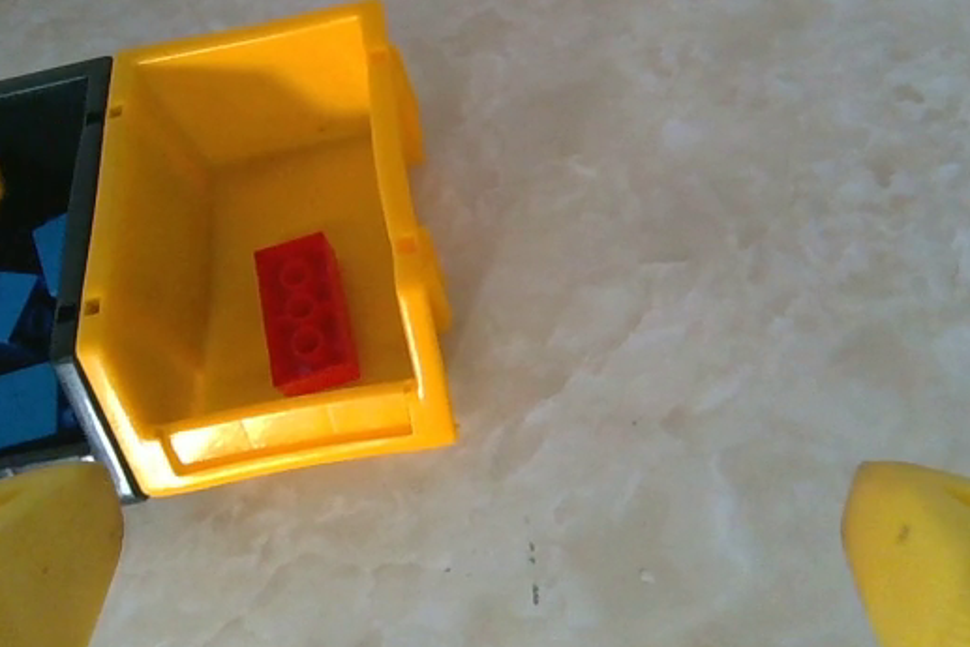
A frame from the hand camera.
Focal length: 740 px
> Suppose the red lego @ (304, 312) gets flicked horizontally so it crosses the whole picture before leaving. Does it go left or right?
Right.
> If we keep only the pixel columns to the right of the blue brick @ (14, 406)'s center, is the red lego @ (304, 312)'s center kept?
Yes.
